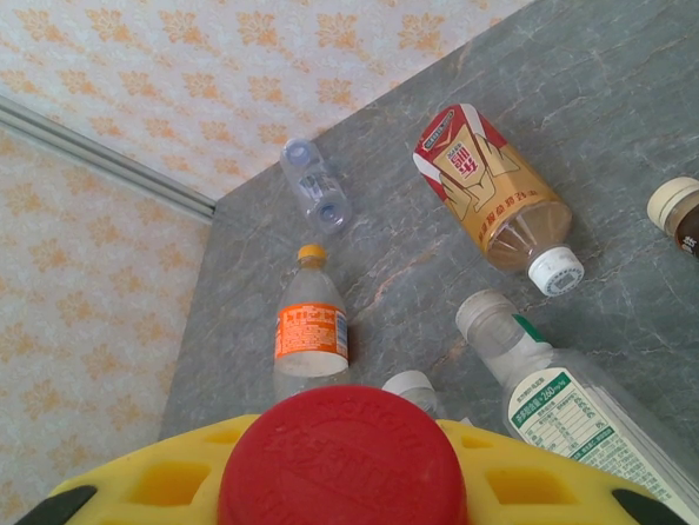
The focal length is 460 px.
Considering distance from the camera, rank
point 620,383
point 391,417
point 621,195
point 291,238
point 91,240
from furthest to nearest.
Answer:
point 91,240 > point 291,238 > point 621,195 > point 620,383 > point 391,417

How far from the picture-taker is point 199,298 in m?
0.776

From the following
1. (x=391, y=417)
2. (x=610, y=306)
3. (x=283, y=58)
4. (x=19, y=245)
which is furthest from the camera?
(x=19, y=245)

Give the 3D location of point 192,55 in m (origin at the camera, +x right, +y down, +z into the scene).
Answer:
(-0.201, -0.264, 0.585)

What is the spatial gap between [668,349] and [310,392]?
27.2 centimetres

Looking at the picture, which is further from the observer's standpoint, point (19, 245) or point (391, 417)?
point (19, 245)

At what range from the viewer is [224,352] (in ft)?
2.120

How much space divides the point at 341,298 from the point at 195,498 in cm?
40.7

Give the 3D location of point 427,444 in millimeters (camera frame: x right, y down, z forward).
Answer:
(11, 26, 65)

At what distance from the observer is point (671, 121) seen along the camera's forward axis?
309 mm

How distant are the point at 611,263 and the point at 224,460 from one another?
306mm

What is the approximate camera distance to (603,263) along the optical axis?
30.9 centimetres

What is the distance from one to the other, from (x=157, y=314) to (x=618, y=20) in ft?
2.564

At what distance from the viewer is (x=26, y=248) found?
707 millimetres

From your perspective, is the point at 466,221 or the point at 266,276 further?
the point at 266,276

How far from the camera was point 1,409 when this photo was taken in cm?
64.5

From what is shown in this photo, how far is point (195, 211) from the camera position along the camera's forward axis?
0.907 meters

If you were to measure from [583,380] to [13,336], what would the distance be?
29.77 inches

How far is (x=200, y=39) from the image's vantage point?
0.558 metres

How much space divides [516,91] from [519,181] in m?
0.155

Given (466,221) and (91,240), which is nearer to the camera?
(466,221)

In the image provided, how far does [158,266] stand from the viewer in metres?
0.846

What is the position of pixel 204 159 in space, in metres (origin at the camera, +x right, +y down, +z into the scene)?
(-0.251, -0.178, 0.793)
